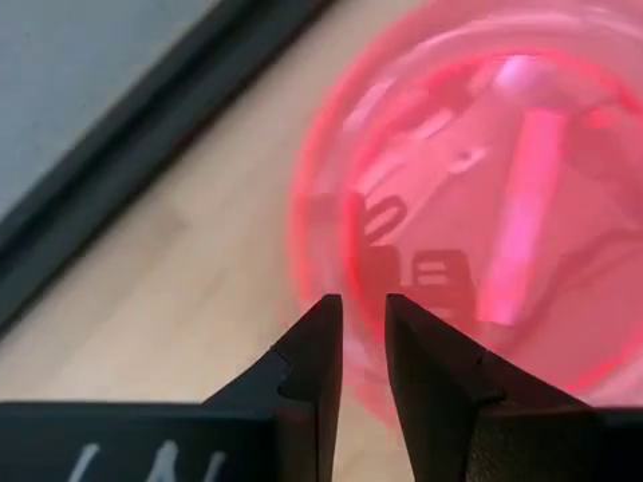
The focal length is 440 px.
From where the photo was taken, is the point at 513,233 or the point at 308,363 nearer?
the point at 308,363

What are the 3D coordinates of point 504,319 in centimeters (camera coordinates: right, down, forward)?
(6.5, 2.8, 15.3)

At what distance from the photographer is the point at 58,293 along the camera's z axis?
14.9 cm

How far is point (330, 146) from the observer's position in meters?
0.149

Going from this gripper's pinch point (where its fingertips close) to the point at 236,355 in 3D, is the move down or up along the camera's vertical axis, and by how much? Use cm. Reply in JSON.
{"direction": "down", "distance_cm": 2.0}

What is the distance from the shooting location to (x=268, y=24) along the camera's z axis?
0.441 ft

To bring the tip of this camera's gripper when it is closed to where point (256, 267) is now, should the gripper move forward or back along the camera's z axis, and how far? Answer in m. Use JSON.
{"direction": "forward", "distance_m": 0.041}

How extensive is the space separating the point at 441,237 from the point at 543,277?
0.040 metres

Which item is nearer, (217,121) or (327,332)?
(327,332)

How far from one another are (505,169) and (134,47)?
0.133m

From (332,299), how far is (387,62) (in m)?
0.090

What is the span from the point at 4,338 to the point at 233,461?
15.4cm

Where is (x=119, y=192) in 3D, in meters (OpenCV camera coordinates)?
(-0.062, -0.015, 0.133)

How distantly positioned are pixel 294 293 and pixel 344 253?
0.022 metres

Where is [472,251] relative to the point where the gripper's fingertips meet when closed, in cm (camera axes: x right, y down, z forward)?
(4.2, -1.7, 4.2)

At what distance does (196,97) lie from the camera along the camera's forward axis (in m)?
0.134

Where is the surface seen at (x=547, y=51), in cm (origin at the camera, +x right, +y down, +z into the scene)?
(7.8, -6.6, 14.9)

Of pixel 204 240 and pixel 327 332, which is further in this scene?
pixel 204 240

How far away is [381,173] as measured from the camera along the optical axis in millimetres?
149

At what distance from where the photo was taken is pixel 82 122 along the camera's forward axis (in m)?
0.145

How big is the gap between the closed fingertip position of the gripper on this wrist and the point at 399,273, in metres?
0.044

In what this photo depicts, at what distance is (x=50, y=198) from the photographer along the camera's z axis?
0.431 ft

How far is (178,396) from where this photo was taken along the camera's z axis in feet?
0.495

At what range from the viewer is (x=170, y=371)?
0.494 ft
